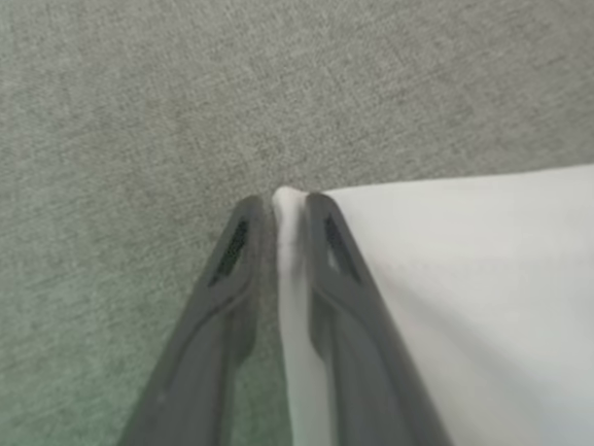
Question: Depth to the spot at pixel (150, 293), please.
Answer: I'd say 9.1 cm.

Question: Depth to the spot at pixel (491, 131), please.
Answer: I'd say 9.7 cm.

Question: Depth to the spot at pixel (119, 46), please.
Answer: I'd say 10.7 cm.

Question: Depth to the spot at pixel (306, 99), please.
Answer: I'd say 10.1 cm.

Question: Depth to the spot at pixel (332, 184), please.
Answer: I'd say 9.6 cm.

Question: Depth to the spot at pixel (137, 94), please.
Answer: I'd say 10.3 cm.

